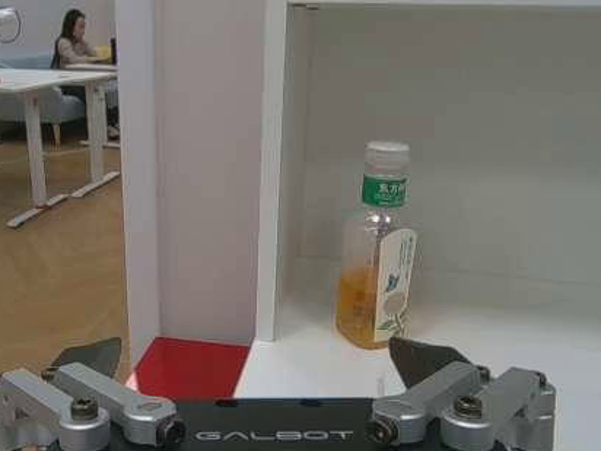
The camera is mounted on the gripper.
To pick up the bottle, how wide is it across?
0.066 metres.
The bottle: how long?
0.204 metres.
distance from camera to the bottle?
0.538 metres.
